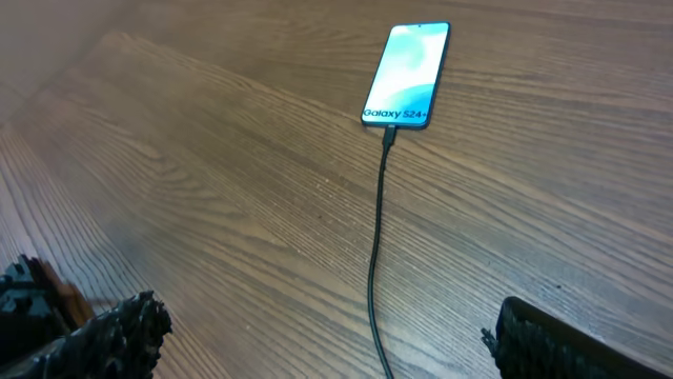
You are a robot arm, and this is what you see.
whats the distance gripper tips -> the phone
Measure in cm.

32.1

